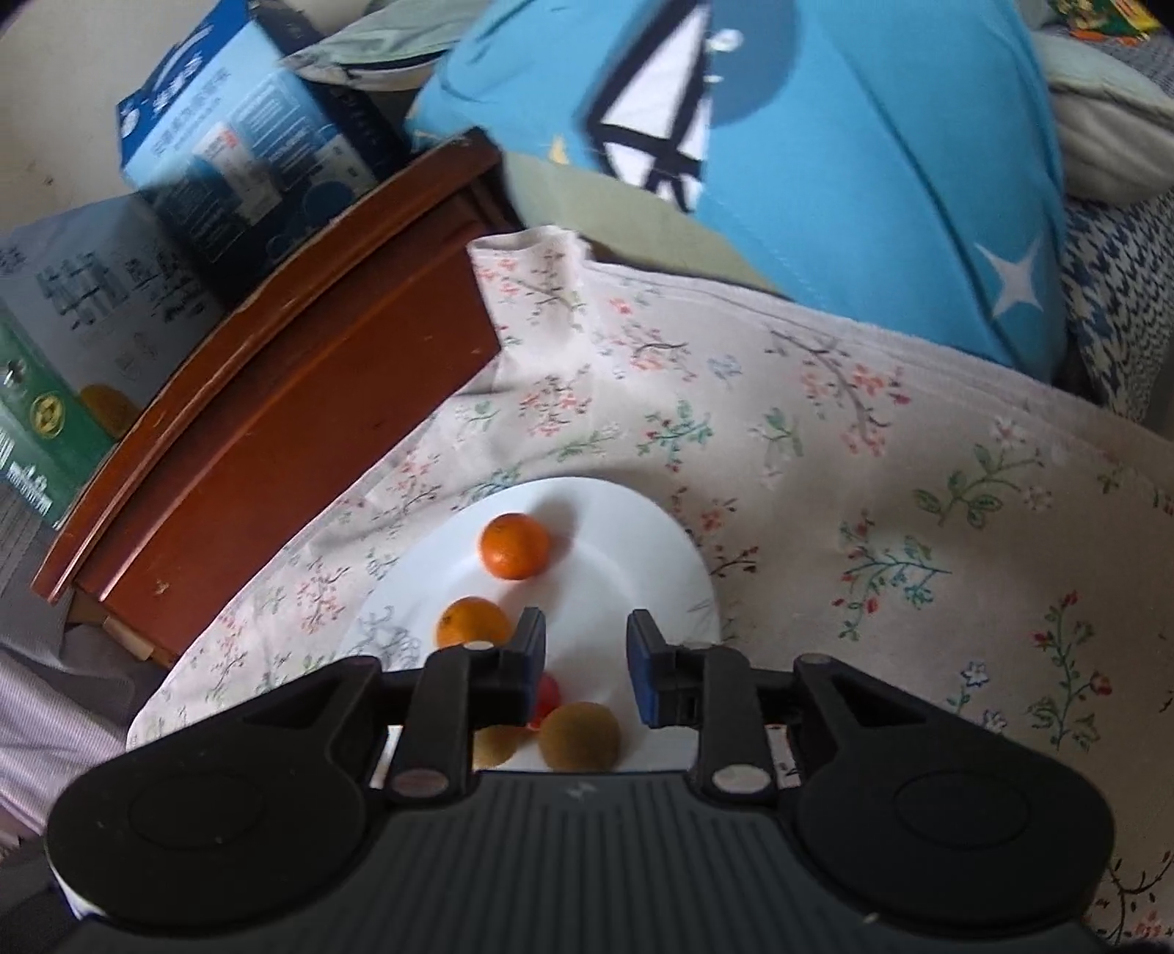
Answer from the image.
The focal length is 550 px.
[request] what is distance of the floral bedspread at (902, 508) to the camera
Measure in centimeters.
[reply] Roughly 15.3 cm.
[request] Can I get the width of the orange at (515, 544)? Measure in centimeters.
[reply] Roughly 3.3 cm.
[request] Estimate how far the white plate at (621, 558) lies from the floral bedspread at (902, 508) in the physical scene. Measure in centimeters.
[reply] Roughly 11.8 cm.
